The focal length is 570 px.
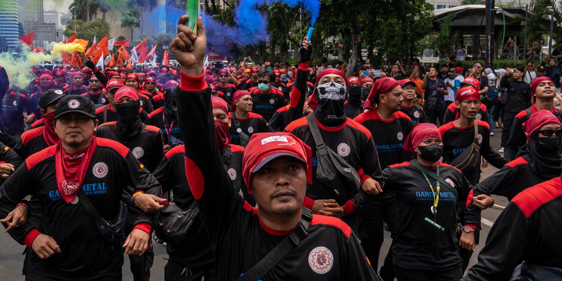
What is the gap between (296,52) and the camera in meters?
35.8

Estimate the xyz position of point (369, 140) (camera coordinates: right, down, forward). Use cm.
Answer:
(80, 0, 518)

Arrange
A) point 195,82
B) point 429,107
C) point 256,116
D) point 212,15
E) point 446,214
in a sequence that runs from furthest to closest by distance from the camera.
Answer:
point 212,15, point 429,107, point 256,116, point 446,214, point 195,82

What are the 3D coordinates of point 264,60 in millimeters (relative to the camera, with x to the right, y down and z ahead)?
(-956, -4617, 32985)

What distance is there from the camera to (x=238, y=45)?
2862cm

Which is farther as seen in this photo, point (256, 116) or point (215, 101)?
point (256, 116)

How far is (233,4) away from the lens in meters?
28.7

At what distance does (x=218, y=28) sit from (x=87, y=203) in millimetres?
23923

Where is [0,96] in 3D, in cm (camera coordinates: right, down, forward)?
(-470, -74, 956)

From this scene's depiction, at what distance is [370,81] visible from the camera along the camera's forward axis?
1203 cm

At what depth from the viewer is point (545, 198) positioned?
252cm

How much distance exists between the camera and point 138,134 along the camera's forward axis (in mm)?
6090

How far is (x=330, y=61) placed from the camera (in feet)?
101

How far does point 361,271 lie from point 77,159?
2.55 meters

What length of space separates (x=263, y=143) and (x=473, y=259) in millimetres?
5223

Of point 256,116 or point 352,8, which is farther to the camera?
point 352,8

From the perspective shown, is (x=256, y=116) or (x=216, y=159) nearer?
(x=216, y=159)

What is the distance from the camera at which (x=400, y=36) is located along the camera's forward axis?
22.6m

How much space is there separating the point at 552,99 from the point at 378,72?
9390mm

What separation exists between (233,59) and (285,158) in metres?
34.0

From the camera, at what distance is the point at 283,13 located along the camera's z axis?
16.4 metres

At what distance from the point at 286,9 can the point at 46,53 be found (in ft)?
35.5

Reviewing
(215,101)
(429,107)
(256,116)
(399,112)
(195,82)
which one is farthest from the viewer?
(429,107)
